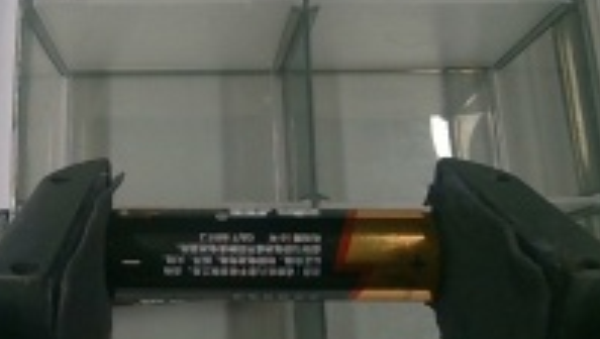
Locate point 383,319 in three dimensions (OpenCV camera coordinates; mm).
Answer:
(21, 40, 180)

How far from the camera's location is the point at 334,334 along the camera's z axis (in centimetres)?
17.7

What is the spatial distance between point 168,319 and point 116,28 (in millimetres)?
76

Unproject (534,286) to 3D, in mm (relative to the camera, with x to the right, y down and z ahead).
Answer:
(24, 12, 71)

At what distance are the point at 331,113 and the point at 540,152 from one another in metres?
0.061

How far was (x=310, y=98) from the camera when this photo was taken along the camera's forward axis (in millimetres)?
150

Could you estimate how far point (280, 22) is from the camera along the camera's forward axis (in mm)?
160

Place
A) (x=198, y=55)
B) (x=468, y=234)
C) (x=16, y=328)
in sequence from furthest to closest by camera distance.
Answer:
(x=198, y=55) → (x=468, y=234) → (x=16, y=328)

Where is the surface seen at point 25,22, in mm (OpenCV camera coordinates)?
(-62, -34, 143)

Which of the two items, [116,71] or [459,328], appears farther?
[116,71]

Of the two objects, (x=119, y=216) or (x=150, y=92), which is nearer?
(x=119, y=216)

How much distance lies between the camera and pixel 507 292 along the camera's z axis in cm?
7.5

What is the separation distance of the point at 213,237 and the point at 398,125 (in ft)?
0.388

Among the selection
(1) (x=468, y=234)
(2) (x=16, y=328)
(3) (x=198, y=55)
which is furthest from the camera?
(3) (x=198, y=55)

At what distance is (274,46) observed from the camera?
17.5cm

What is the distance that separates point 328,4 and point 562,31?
0.060 meters

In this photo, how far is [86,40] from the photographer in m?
0.163

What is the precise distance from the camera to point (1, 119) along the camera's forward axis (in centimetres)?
17.7

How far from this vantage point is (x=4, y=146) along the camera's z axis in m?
0.175

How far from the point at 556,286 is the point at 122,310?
0.415ft

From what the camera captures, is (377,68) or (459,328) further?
(377,68)

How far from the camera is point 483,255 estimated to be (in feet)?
0.261

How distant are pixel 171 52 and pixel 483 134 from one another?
0.092 m
